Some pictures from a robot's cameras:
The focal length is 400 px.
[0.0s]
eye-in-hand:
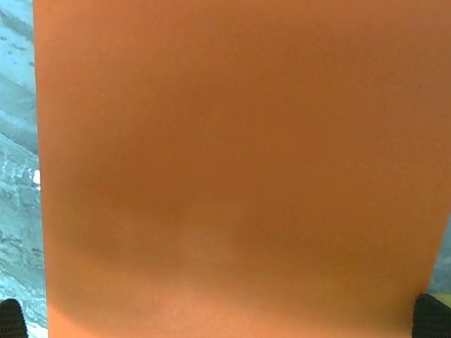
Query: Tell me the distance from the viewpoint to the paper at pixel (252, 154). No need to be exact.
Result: Approximately 89 mm.
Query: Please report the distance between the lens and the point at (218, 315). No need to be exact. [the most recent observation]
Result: Approximately 102 mm.
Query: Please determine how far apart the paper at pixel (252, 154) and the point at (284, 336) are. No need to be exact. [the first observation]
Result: Approximately 48 mm.
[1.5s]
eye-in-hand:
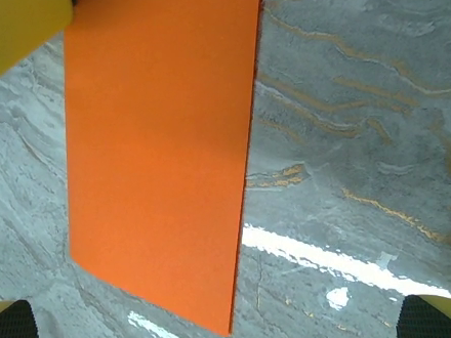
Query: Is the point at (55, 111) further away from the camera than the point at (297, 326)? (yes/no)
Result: Yes.
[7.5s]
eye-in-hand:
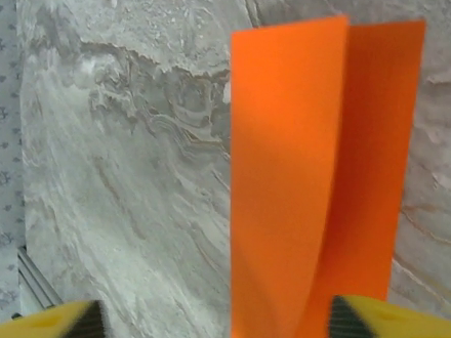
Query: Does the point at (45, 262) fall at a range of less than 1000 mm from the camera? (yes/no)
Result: Yes.
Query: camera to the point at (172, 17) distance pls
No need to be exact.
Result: Approximately 275 mm.
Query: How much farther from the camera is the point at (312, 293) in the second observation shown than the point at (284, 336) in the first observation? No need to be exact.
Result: 29 mm.
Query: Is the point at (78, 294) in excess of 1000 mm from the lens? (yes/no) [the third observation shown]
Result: No.
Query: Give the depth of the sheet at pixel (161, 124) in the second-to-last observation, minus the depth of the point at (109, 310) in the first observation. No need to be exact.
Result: 43 mm.
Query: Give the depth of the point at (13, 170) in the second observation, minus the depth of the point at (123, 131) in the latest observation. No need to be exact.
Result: -132 mm.
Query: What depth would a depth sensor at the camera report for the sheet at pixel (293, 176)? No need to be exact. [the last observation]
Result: Approximately 185 mm.
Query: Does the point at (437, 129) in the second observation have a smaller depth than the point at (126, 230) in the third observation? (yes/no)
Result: Yes.
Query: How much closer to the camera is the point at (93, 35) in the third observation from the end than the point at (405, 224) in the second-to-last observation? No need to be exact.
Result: 24 mm.
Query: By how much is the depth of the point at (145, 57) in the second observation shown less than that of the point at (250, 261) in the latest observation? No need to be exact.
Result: 69 mm.
